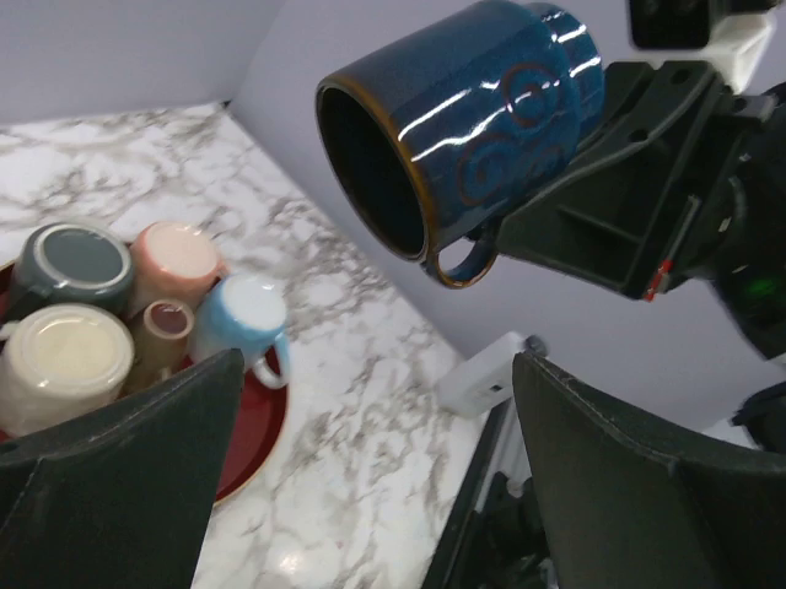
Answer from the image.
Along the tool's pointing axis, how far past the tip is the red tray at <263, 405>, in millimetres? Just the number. 175
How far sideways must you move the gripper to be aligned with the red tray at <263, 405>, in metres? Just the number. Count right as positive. -0.143
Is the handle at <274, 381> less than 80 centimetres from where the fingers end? Yes.
